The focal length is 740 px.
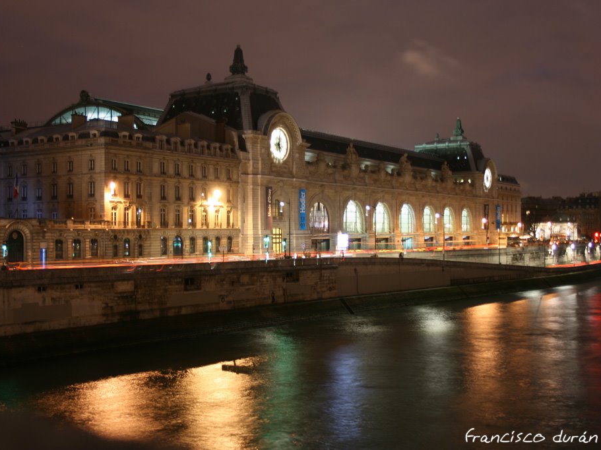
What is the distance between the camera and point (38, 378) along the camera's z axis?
110 feet

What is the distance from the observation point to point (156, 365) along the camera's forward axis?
36800 mm

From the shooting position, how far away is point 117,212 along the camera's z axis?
63.4 metres

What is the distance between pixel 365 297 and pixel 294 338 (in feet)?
53.1

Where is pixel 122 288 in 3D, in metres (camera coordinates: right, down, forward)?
(-10.17, 3.66, 42.52)

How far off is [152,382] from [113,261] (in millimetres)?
23746

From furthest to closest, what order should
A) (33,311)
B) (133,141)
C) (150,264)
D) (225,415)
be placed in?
(133,141), (150,264), (33,311), (225,415)

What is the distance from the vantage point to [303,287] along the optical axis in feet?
184

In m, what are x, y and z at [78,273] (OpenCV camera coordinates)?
(-12.00, 2.60, 40.23)

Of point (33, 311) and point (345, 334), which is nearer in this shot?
point (33, 311)

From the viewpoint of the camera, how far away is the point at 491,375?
1396 inches

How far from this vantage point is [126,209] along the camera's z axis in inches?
2534

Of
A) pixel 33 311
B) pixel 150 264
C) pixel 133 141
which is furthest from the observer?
pixel 133 141

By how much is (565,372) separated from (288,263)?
23.7 metres

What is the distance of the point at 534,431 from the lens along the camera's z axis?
2658 cm

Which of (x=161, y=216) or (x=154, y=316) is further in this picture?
(x=161, y=216)

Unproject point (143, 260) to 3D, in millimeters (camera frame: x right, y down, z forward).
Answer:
(-12502, 2838, 59268)

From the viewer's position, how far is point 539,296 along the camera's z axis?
75.2m

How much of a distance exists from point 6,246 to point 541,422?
36.8 meters

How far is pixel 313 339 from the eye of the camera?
45.0m

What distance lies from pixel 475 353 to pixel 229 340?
46.5ft

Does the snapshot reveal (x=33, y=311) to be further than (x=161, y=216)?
No

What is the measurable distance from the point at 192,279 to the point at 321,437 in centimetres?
2253
